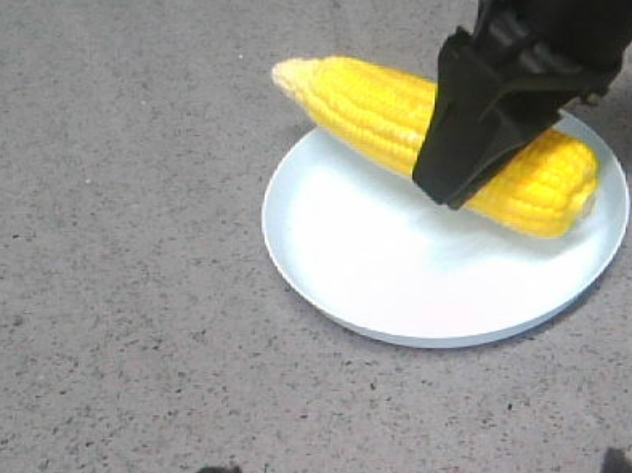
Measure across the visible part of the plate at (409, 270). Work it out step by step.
Physical span ≈ 17.5 cm
Edges: (266, 244), (626, 225)
Span in pixels = √((626 − 266)² + (244 − 225)²) = 361 px
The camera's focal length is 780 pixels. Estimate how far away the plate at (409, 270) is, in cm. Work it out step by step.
Distance from the camera = focal length × physical span / span in pixels = 780 × 17.5 / 361 = 37.8 cm
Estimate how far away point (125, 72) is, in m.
0.52
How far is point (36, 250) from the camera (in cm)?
42.2
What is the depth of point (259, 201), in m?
0.44
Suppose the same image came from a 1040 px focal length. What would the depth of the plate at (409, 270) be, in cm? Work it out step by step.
Distance from the camera = focal length × physical span / span in pixels = 1040 × 17.5 / 361 = 50.4 cm
